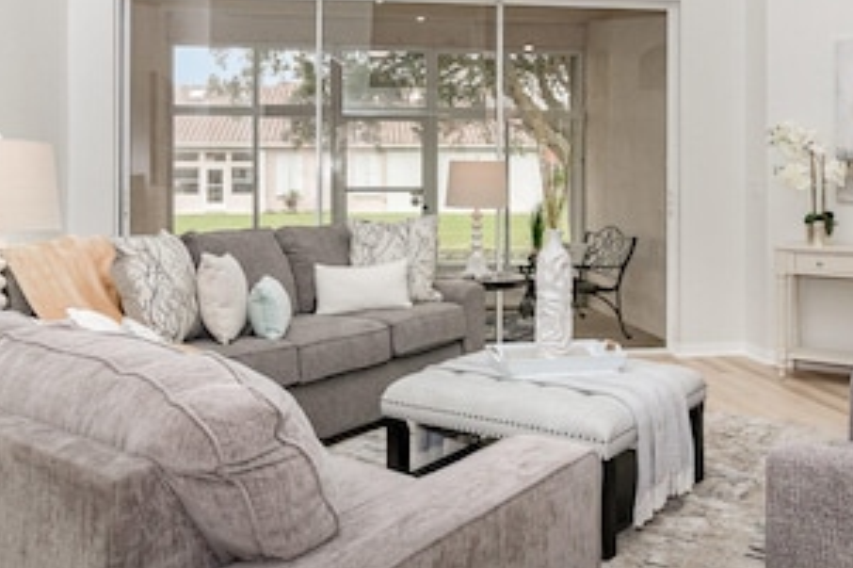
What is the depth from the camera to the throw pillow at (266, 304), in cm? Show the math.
Edge pixels: (270, 275), (270, 341)
Real size parallel to the image plane ≈ 28.4 cm
Apparent size = 341 − 275 = 66 px
Focal length ≈ 850 px
Depth = focal length × real size / apparent size = 850 × 28.4 / 66 = 365.8 cm
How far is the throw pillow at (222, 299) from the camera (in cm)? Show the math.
Edge pixels: (226, 253), (226, 345)
Real size parallel to the image plane ≈ 39.5 cm
Apparent size = 345 − 253 = 92 px
Depth = focal length × real size / apparent size = 850 × 39.5 / 92 = 364.9 cm
